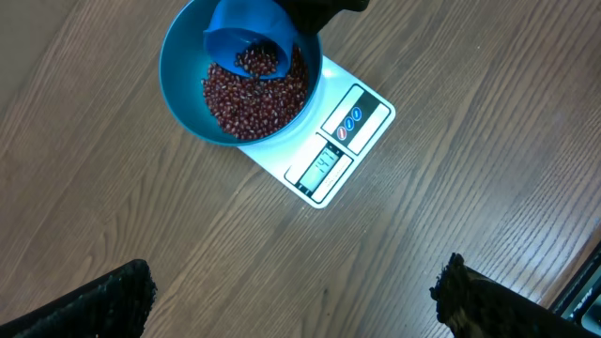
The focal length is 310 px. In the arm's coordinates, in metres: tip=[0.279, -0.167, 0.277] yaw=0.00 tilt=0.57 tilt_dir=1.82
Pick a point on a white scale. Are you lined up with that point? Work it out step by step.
White scale: at (312, 156)
Where the gripper would land: (336, 218)
Offset right in the picture ≈ -0.028 m
Offset up in the picture ≈ 0.074 m
Picture right, in the arm's axes = (cos(yaw), sin(yaw)) = (cos(0.00), sin(0.00)) = (1.000, 0.000)
Picture up, in the arm's axes = (-sin(yaw), cos(yaw)) = (0.000, 1.000)
Move = offset right * picture right + offset up * picture up = -0.028 * (1.000, 0.000) + 0.074 * (0.000, 1.000) = (-0.028, 0.074) m
Target = tip + move = (0.279, -0.167) + (-0.028, 0.074) = (0.251, -0.093) m
Distance to move = sqrt((-0.028)^2 + 0.074^2) = 0.079 m
Lined up (within 0.02 m)? 0.079 >= 0.02, so no
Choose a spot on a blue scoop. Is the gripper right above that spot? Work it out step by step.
Blue scoop: at (249, 22)
Where the gripper would land: (336, 218)
Offset right in the picture ≈ -0.070 m
Offset up in the picture ≈ 0.176 m
Picture right, in the arm's axes = (cos(yaw), sin(yaw)) = (cos(0.00), sin(0.00)) = (1.000, 0.000)
Picture up, in the arm's axes = (-sin(yaw), cos(yaw)) = (0.000, 1.000)
Move = offset right * picture right + offset up * picture up = -0.070 * (1.000, 0.000) + 0.176 * (0.000, 1.000) = (-0.070, 0.176) m
Target = tip + move = (0.279, -0.167) + (-0.070, 0.176) = (0.209, 0.009) m
Distance to move = sqrt((-0.070)^2 + 0.176^2) = 0.189 m
Lined up (within 0.02 m)? 0.189 >= 0.02, so no
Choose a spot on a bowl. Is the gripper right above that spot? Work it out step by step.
Bowl: at (184, 61)
Where the gripper would land: (336, 218)
Offset right in the picture ≈ -0.164 m
Offset up in the picture ≈ 0.173 m
Picture right, in the arm's axes = (cos(yaw), sin(yaw)) = (cos(0.00), sin(0.00)) = (1.000, 0.000)
Picture up, in the arm's axes = (-sin(yaw), cos(yaw)) = (0.000, 1.000)
Move = offset right * picture right + offset up * picture up = -0.164 * (1.000, 0.000) + 0.173 * (0.000, 1.000) = (-0.164, 0.173) m
Target = tip + move = (0.279, -0.167) + (-0.164, 0.173) = (0.115, 0.006) m
Distance to move = sqrt((-0.164)^2 + 0.173^2) = 0.238 m
Lined up (within 0.02 m)? 0.238 >= 0.02, so no
